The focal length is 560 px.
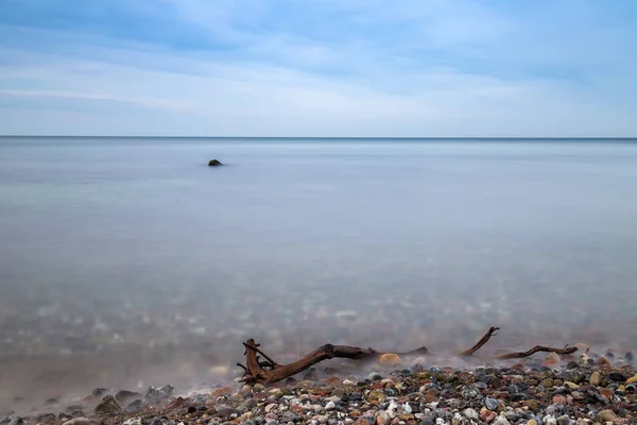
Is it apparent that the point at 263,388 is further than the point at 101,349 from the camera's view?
No

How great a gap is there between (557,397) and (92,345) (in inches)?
158

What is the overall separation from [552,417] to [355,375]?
1841 mm

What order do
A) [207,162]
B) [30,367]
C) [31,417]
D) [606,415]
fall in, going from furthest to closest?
[207,162] > [30,367] > [31,417] > [606,415]

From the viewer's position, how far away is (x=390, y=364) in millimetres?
4922

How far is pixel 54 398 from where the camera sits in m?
4.32

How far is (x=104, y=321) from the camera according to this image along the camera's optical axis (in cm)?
592

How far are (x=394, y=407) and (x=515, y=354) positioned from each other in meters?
2.17

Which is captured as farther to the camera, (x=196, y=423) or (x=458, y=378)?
(x=458, y=378)

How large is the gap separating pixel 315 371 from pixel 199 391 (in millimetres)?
985

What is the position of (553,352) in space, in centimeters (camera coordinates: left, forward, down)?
(-215, 517, 128)

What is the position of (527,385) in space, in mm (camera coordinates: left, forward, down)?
(-1457, 3943, 1205)

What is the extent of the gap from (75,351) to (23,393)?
79cm

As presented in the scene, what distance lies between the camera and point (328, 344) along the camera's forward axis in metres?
4.63

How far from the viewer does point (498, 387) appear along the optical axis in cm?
388

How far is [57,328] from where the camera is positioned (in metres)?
5.71

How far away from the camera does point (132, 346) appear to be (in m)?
5.26

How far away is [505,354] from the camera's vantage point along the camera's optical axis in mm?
5227

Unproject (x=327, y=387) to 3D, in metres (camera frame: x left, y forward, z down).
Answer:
(-0.07, 4.23, 1.31)

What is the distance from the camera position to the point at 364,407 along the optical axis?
354cm

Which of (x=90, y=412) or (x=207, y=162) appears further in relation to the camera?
(x=207, y=162)

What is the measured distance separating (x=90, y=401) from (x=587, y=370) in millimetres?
3837

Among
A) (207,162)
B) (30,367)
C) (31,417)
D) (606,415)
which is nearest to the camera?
(606,415)
